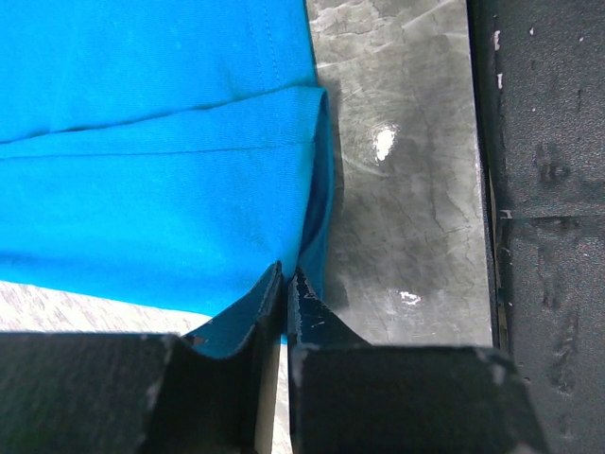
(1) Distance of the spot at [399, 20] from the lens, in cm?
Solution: 11.3 centimeters
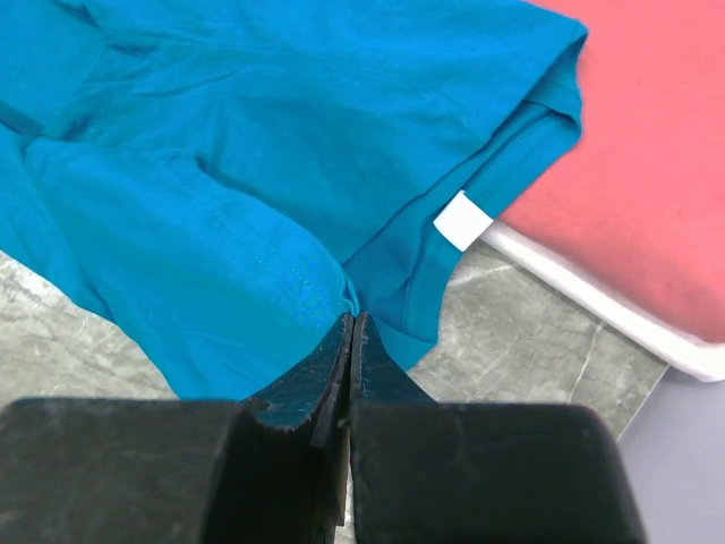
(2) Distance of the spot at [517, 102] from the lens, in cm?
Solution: 21.2 centimeters
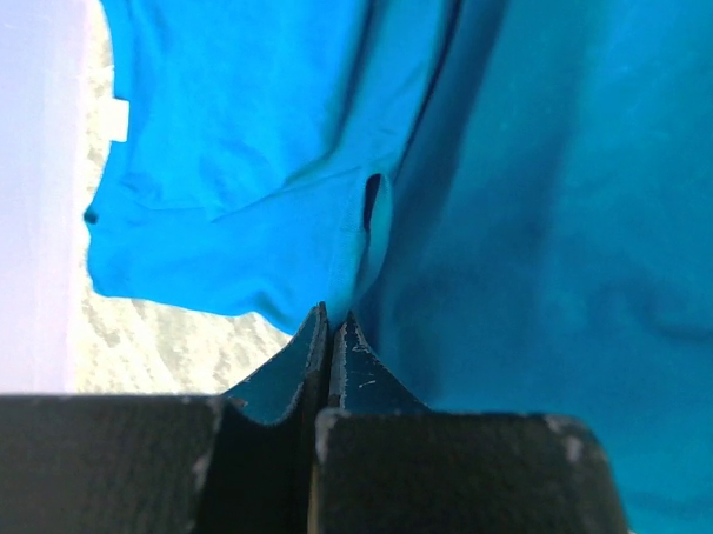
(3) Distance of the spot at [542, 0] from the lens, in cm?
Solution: 15.5 centimeters
